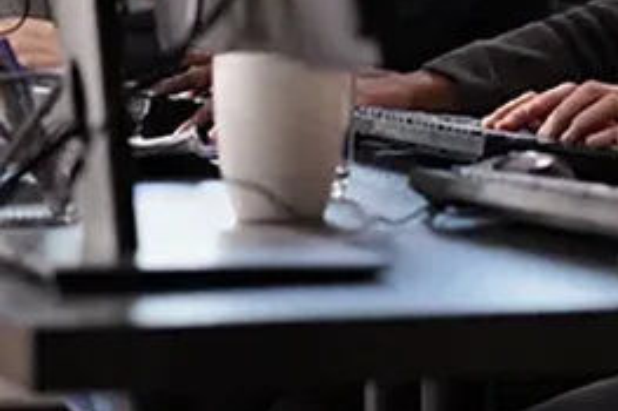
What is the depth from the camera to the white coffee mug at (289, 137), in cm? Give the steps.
Edges: (279, 56), (279, 224)
Real size across the view ≈ 11.3 cm
Size in the image = 224 - 56 = 168 px
Focal length ≈ 5410 px
Depth = focal length * real size / size in the image = 5410 * 11.3 / 168 = 363.9 cm
